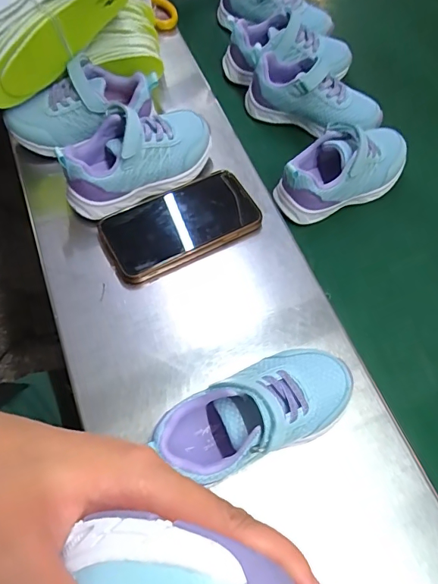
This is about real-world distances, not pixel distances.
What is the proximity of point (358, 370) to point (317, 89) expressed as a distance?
32.4cm

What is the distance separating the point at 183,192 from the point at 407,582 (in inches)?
15.02

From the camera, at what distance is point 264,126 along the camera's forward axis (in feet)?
1.860

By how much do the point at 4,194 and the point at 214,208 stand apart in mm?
1034

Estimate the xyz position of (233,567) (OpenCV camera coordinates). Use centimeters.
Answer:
(0.4, 7.8, 12.4)

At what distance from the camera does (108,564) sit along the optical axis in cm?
13.1

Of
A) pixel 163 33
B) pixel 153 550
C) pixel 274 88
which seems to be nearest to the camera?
pixel 153 550

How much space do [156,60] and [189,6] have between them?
282 mm

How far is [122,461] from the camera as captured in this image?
0.161 metres

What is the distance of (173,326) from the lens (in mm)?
391

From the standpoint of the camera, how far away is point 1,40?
380mm

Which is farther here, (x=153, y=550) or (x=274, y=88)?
(x=274, y=88)

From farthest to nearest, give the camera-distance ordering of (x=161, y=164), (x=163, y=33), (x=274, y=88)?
(x=163, y=33), (x=274, y=88), (x=161, y=164)

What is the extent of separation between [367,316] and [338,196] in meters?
0.129

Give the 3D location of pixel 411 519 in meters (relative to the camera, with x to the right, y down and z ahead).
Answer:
(0.146, 0.172, 0.331)

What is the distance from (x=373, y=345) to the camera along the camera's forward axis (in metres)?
0.426

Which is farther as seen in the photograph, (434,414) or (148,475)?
(434,414)

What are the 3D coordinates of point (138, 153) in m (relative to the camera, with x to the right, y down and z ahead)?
(-0.076, -0.131, 0.413)

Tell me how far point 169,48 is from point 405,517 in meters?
0.607

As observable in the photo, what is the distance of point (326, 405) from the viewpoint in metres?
0.326

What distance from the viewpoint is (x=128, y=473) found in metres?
0.158

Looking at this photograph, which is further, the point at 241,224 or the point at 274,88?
the point at 274,88

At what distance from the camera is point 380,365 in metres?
0.415
